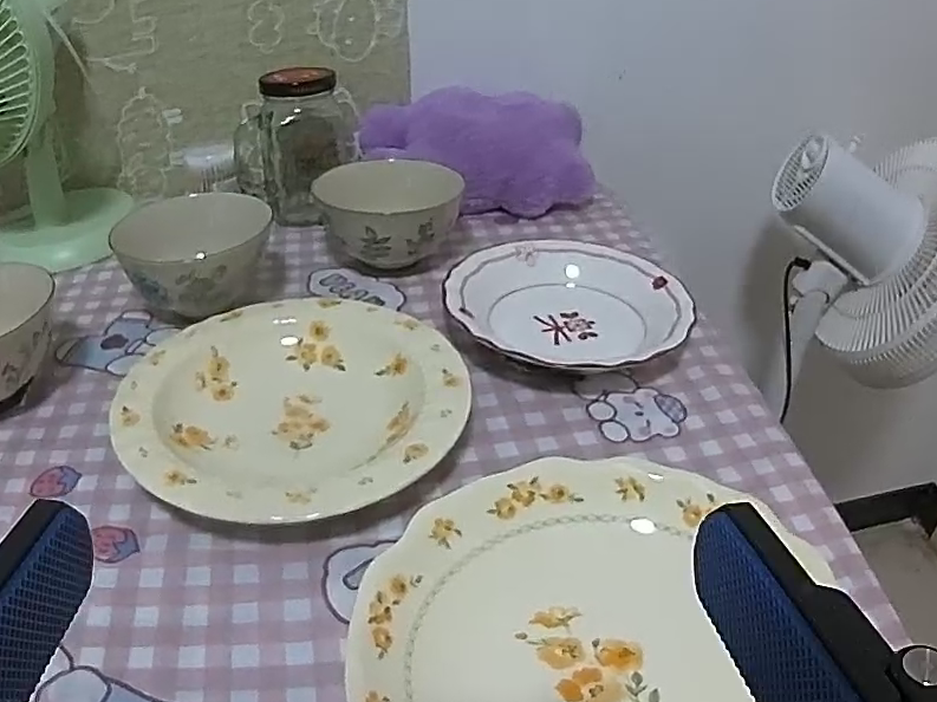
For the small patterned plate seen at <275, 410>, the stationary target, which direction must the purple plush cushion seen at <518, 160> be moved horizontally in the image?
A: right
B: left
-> B
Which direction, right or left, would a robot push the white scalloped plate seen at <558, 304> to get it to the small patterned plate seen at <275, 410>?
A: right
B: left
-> B
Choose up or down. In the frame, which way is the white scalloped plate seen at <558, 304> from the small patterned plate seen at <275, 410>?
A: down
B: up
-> B
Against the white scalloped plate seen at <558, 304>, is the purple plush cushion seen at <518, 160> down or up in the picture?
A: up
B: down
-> A
